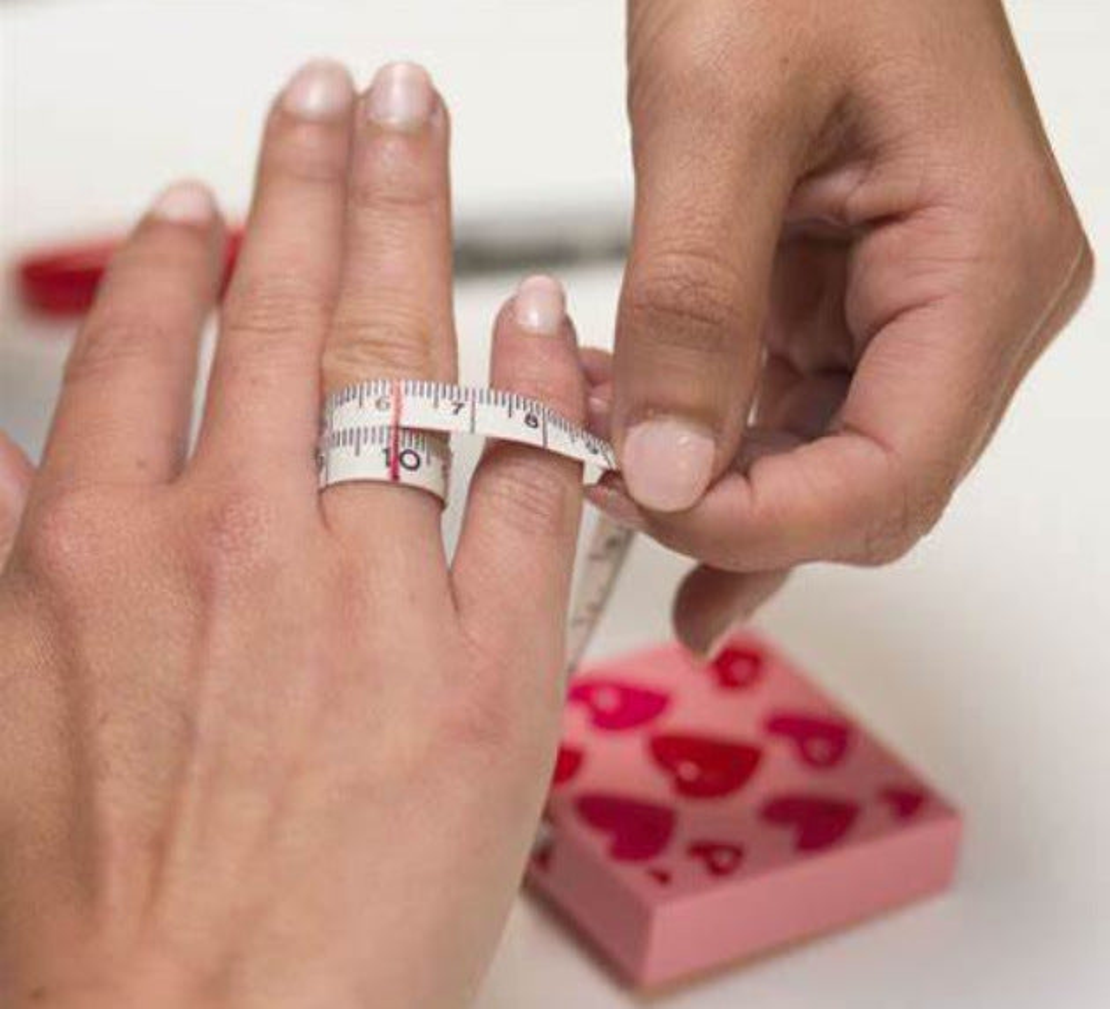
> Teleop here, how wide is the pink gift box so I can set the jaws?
0.070 meters.
